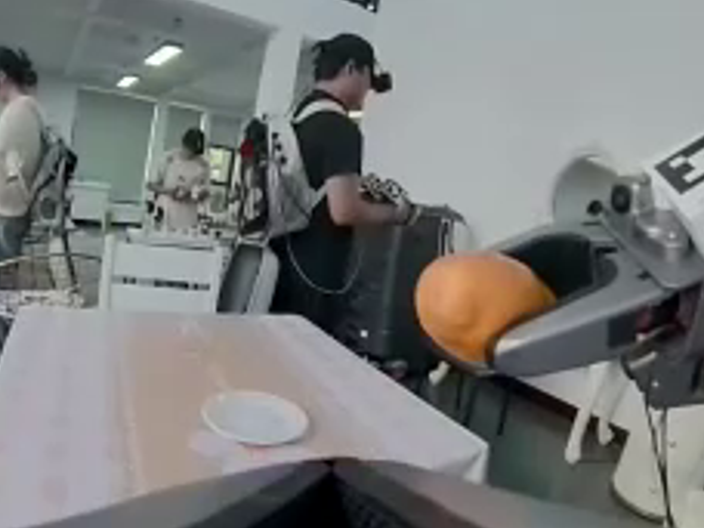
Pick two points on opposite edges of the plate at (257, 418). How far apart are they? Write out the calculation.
Physical size ≈ 15.3 cm
Edge pixels: (202, 418), (307, 418)
Size in pixels = 307 − 202 = 105 px
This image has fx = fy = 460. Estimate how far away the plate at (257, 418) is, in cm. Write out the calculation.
Depth = focal length × physical size ÷ size in pixels = 460 × 15.3 ÷ 105 = 67.0 cm
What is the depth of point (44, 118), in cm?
190.9
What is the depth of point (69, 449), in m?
0.487
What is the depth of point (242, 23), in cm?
356.5
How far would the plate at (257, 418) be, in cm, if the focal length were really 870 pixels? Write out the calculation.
Depth = focal length × physical size ÷ size in pixels = 870 × 15.3 ÷ 105 = 126.8 cm
